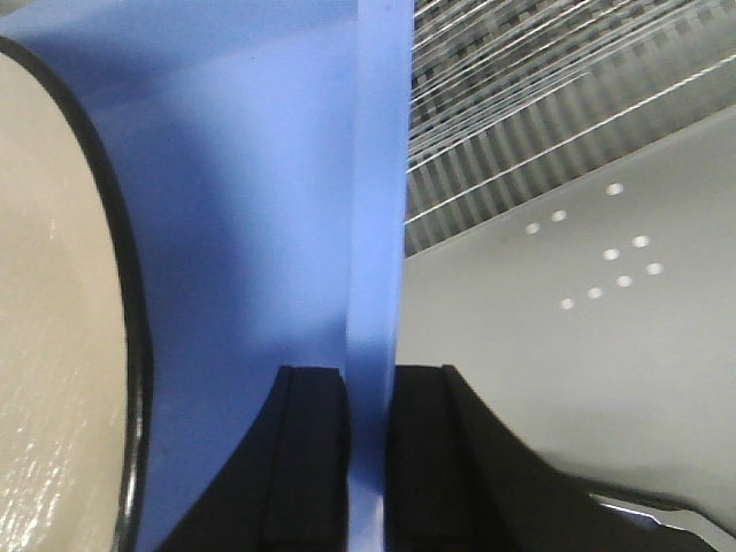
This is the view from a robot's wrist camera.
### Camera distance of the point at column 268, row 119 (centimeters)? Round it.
Seen from the camera, the point at column 268, row 119 lies at a depth of 16 centimeters.

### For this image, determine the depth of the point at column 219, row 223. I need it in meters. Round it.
From the viewpoint of this photo, the point at column 219, row 223 is 0.16 meters away.

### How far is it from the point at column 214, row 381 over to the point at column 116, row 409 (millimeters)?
The vector from the point at column 214, row 381 to the point at column 116, row 409 has a length of 24 millimeters.

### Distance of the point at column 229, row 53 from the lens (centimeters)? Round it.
Looking through the camera, the point at column 229, row 53 is about 16 centimeters away.

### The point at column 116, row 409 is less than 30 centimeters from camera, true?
Yes.

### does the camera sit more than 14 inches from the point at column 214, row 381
No.

